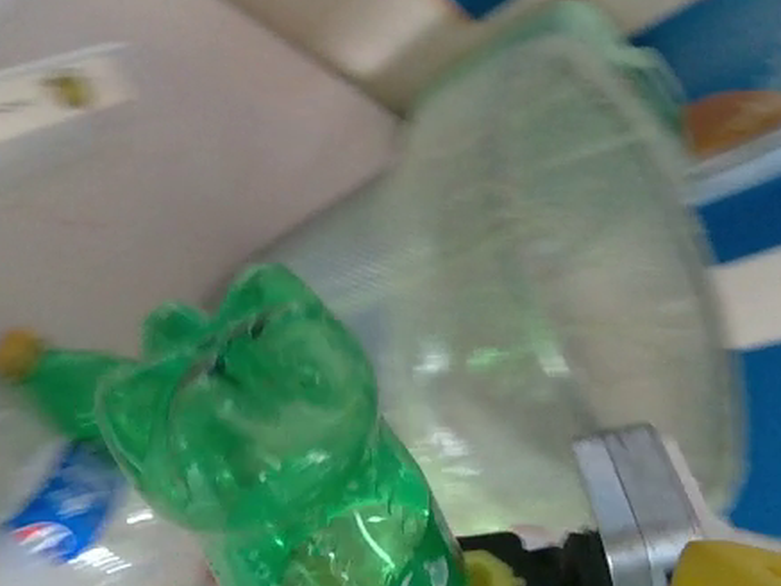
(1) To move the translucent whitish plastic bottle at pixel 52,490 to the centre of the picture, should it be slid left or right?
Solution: Right.
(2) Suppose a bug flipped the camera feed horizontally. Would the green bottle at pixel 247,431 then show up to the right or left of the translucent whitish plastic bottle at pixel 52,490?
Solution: Left.
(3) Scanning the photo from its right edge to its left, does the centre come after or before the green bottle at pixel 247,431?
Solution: Before.
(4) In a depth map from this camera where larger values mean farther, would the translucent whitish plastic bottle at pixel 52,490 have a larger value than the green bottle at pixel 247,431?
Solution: Yes.
